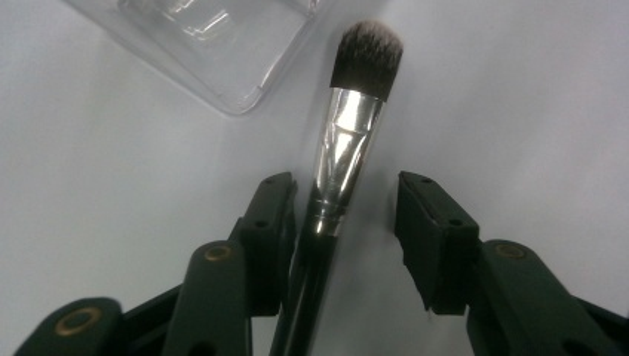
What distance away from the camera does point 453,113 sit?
10.9 cm

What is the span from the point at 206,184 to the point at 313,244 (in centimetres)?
4.2

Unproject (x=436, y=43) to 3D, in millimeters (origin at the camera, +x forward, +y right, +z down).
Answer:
(108, 41, -46)

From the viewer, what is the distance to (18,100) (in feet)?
0.341

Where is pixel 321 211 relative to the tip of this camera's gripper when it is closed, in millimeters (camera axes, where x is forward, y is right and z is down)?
(-16, -8, 2)

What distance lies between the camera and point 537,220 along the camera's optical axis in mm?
110

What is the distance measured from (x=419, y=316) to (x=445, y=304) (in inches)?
1.64

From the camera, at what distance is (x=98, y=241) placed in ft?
0.347

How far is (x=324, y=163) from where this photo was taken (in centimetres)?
10.0

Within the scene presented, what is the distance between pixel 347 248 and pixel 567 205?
0.078 meters

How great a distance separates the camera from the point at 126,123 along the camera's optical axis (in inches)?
4.15

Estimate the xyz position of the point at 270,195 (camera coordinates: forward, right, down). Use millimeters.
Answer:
(83, -11, 4)

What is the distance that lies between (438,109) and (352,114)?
3.2 centimetres

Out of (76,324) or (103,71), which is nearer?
(76,324)

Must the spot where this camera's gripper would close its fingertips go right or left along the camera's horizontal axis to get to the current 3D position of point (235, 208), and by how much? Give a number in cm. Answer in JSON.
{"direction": "left", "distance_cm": 3.6}

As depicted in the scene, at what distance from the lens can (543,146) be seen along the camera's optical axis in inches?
4.33

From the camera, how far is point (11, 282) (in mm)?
105

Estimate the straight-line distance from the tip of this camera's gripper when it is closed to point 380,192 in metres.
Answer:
0.014

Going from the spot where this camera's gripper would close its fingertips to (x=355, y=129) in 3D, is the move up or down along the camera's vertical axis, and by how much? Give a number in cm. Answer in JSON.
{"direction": "up", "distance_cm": 2.2}

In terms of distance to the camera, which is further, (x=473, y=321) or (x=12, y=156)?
(x=12, y=156)

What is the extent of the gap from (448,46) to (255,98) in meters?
0.067

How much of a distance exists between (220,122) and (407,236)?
0.069 m

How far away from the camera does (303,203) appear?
0.330ft

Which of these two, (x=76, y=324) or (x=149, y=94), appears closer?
(x=76, y=324)

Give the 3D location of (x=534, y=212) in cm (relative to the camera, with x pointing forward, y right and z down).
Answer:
(11.0, 7.6, 1.2)
